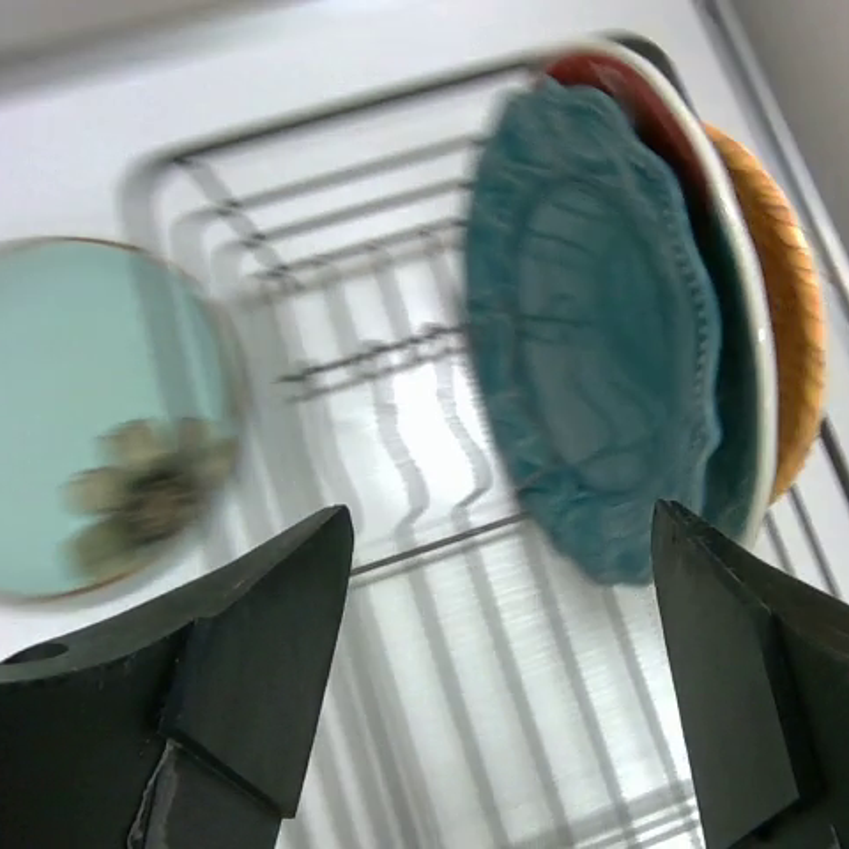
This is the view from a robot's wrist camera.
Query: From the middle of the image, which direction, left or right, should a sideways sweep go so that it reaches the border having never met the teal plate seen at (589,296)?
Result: Left
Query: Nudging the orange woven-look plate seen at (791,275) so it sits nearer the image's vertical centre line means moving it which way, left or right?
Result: Left
